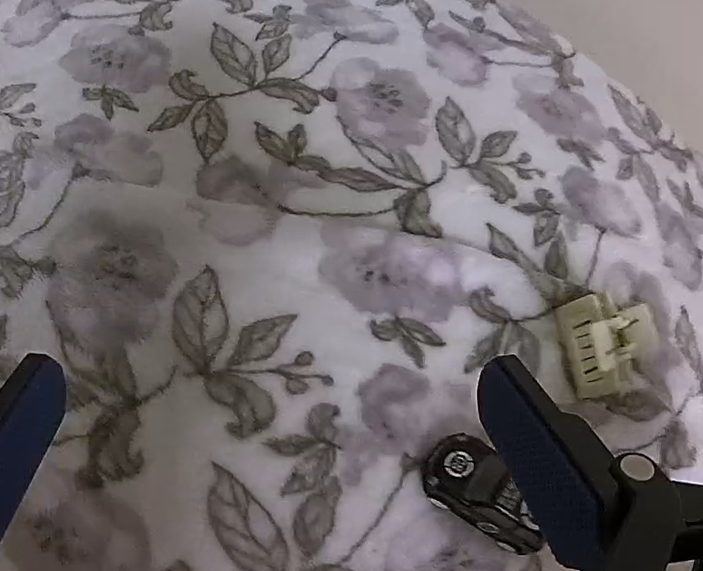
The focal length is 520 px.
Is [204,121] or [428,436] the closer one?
[428,436]

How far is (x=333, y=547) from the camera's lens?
0.202m

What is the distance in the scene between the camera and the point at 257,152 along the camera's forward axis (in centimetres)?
26.7

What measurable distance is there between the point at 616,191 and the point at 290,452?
0.880ft

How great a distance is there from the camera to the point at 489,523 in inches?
7.99

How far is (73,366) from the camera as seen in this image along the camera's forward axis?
202mm

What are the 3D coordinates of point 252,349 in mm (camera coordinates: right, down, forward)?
(-43, 29, 226)

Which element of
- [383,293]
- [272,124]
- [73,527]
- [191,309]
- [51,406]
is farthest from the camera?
[272,124]

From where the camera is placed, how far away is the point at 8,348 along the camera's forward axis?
196mm

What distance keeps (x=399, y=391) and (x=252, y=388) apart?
0.067 metres

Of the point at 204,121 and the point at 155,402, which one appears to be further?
the point at 204,121

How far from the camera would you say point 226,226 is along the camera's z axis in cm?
23.9

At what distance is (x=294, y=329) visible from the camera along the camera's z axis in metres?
0.234

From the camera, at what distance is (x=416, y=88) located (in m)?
0.312

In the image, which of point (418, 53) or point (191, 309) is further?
point (418, 53)

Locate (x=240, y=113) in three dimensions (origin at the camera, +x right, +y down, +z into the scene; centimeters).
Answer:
(-6.2, -9.8, 27.5)

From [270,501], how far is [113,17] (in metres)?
0.311

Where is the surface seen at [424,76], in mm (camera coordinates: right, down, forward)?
(52, -136, 318)

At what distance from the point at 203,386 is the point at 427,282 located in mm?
120

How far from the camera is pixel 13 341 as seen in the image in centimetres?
19.8

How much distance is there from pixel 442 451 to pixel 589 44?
0.356 m

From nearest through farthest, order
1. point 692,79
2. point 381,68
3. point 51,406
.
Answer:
1. point 51,406
2. point 381,68
3. point 692,79
